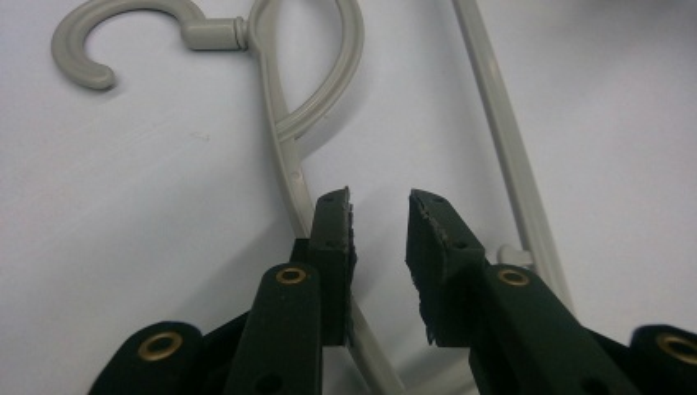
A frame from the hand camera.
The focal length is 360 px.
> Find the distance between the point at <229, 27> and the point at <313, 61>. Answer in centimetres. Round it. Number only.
4
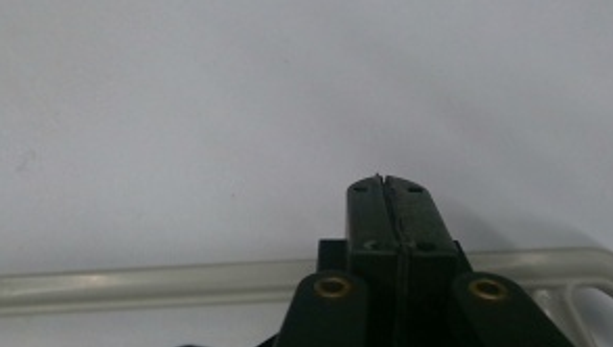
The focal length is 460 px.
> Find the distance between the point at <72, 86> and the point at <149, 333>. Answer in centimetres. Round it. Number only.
10
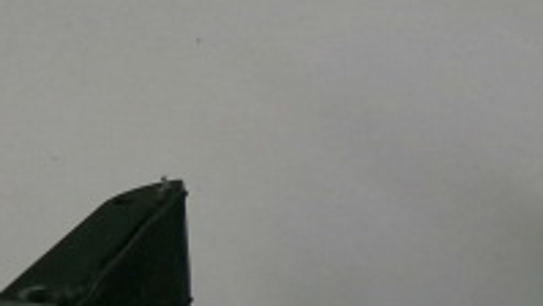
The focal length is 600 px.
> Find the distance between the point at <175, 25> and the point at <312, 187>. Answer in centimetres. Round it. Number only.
10
